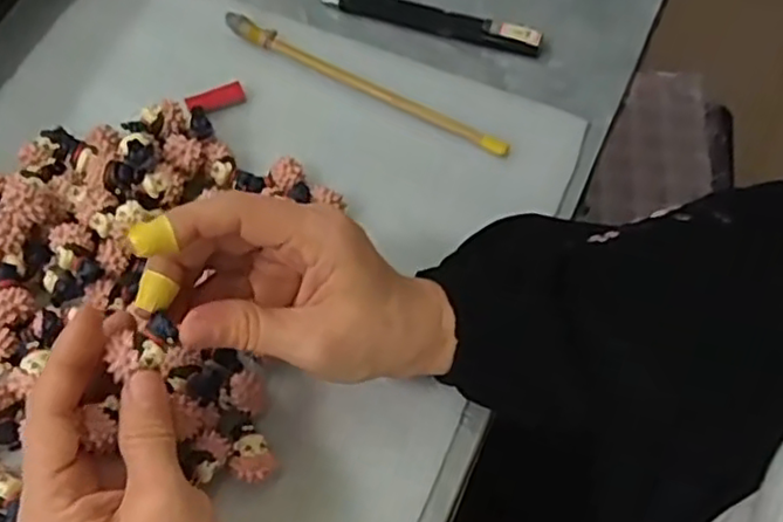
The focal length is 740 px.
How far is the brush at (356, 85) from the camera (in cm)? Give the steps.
Edge pixels: (225, 19), (508, 156)
Physical size across the view ≈ 17.8 cm
Apparent size = √((508 − 225)² + (156 − 19)²) = 314 px
Depth = focal length × physical size / apparent size = 740 × 17.8 / 314 = 41.9 cm
